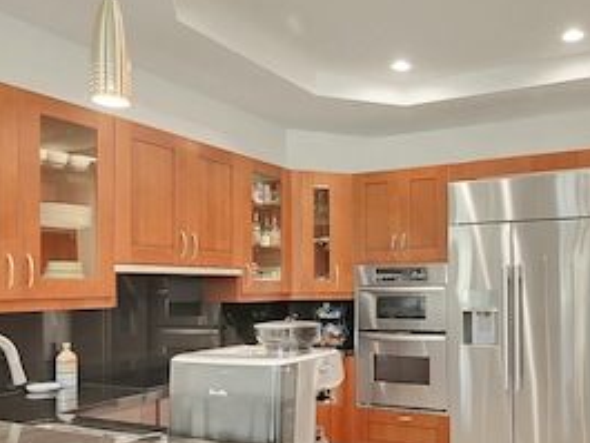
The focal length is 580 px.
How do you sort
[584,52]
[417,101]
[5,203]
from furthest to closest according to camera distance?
[417,101], [584,52], [5,203]

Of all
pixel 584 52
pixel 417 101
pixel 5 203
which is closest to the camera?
pixel 5 203

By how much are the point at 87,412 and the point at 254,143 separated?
7.13ft

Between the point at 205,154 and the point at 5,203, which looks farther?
the point at 205,154

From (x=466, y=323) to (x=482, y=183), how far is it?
95cm

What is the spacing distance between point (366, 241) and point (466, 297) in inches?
36.8

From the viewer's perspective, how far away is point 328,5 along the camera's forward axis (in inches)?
121

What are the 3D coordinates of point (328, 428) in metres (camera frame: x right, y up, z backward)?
(0.26, -1.49, -4.09)

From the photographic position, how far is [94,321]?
3411 millimetres

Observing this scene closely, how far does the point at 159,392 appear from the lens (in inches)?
123

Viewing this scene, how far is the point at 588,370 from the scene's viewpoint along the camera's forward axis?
3184 mm

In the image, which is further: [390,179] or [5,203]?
[390,179]

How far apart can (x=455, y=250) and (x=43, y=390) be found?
2461 millimetres

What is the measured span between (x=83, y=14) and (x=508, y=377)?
299cm

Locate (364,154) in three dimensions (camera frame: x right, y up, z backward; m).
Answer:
(0.60, 0.53, -4.77)

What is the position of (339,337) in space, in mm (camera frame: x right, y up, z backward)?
(367, -898, -4440)

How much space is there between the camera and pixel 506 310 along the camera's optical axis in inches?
139

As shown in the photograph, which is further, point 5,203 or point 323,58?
point 323,58

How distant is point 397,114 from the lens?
422 cm

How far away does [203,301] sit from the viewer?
13.2 ft

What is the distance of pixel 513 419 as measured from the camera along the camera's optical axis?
345cm

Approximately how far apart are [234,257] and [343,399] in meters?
1.35

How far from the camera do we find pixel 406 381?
4038mm
